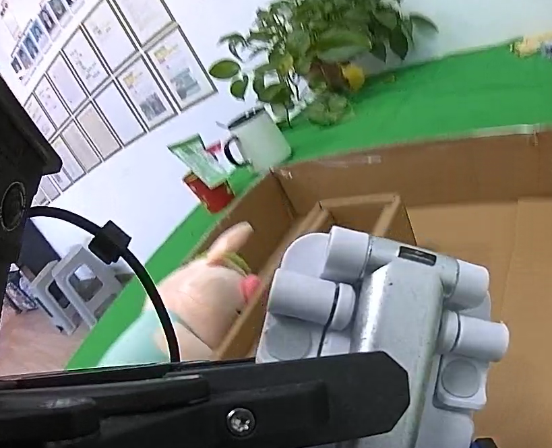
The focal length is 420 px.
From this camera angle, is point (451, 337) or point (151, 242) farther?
point (151, 242)

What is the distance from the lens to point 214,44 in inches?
53.79

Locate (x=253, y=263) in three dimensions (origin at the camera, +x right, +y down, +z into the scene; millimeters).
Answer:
(-24, 40, 429)

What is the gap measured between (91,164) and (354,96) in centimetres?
171.4

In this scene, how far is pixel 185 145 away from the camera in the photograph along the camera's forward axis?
701 millimetres

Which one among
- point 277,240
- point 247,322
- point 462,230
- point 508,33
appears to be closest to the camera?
point 247,322

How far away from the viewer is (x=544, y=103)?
51.1 centimetres

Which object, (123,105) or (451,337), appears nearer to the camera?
(451,337)

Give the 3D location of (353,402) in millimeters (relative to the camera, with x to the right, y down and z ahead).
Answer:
(15, 36, 77)

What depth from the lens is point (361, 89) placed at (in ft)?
3.370

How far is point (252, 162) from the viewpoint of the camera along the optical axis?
77.0cm

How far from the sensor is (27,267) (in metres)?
3.203

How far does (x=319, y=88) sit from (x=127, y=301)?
2.065 feet

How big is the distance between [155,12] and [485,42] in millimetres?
1124

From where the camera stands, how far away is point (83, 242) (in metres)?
2.835

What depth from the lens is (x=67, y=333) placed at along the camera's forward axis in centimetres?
284.2

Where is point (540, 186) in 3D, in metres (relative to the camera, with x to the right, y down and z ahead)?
(0.238, -0.048, 0.327)

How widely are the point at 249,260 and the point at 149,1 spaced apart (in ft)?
4.514

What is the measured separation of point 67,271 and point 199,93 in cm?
178.6

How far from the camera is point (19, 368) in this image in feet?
9.940

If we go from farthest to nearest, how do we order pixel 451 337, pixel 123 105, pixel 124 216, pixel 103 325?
pixel 124 216 > pixel 123 105 > pixel 103 325 > pixel 451 337

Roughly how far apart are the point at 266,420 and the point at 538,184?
1.182ft

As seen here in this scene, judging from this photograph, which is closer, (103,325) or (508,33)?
(103,325)
